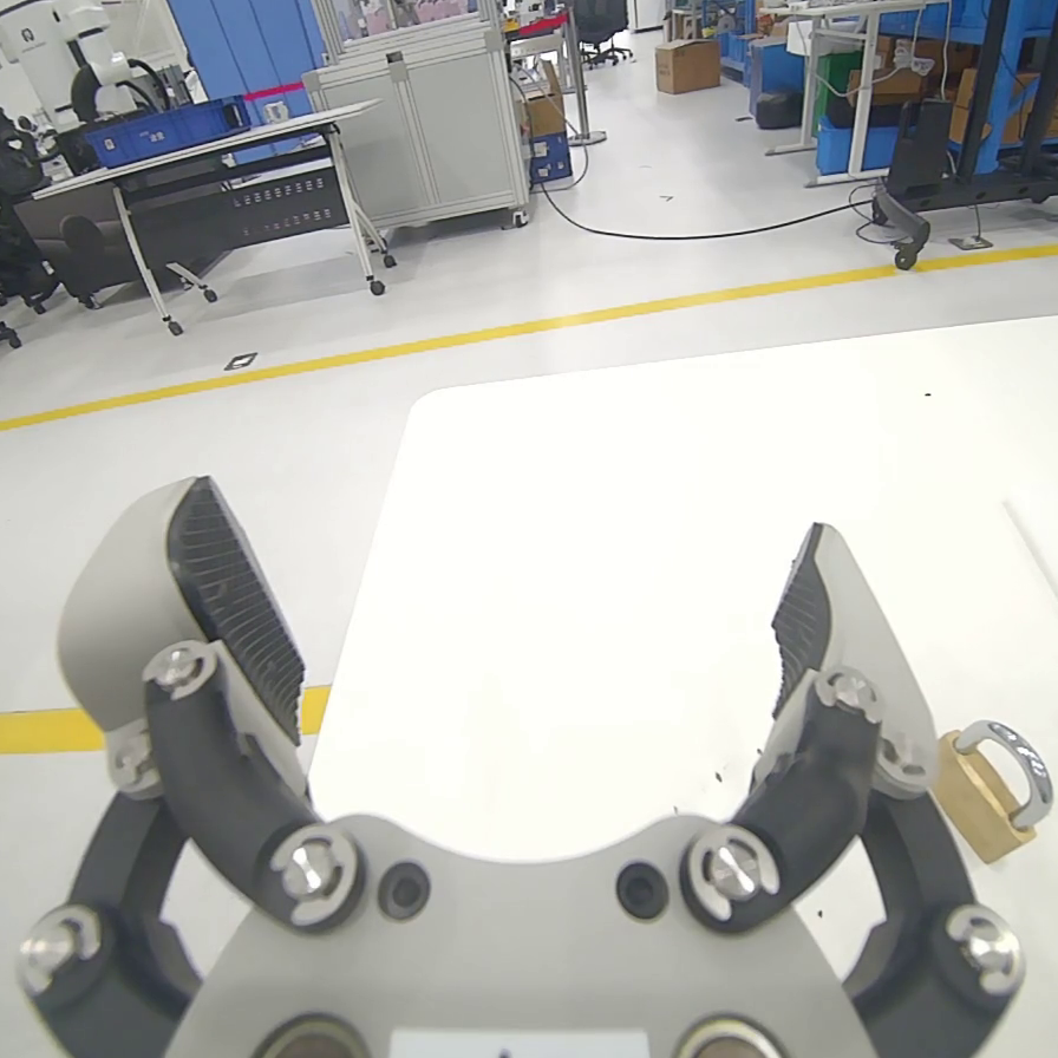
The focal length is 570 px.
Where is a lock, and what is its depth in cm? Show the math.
Pixel: (974, 797)
Edge pixels: (957, 732), (1029, 840)
Size in pixels = √((1029 − 957)² + (840 − 732)²) = 130 px
Actual size ≈ 4.6 cm
Depth = focal length × actual size ÷ size in pixels = 570 × 4.6 ÷ 130 = 20.2 cm
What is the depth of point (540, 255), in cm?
260.4
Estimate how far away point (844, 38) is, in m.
2.508
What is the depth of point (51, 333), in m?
3.081
